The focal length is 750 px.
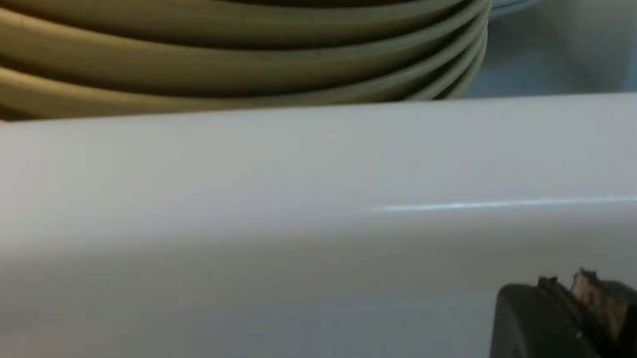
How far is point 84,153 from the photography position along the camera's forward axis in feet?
0.393

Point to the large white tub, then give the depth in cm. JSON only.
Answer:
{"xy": [273, 190], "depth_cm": 11.7}

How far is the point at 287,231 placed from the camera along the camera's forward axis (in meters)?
0.115

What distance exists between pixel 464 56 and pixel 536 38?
8.07 inches

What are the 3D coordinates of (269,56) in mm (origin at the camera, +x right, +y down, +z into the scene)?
(-12, -30, 183)

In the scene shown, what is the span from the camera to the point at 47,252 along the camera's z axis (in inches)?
4.39

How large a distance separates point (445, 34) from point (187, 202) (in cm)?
12.9

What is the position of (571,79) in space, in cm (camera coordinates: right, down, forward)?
(13.1, -5.2, 40.0)

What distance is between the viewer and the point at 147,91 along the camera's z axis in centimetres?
18.6

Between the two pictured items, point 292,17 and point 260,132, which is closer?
point 260,132

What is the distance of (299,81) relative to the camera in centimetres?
19.5

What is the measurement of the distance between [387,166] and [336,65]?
8.0 cm

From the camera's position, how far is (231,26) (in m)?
0.174

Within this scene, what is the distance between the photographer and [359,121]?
12.6 centimetres

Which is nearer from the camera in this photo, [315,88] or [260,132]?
[260,132]

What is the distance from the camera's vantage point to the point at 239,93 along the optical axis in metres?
0.192

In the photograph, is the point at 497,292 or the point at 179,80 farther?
the point at 179,80

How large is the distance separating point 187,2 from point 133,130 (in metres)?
0.054
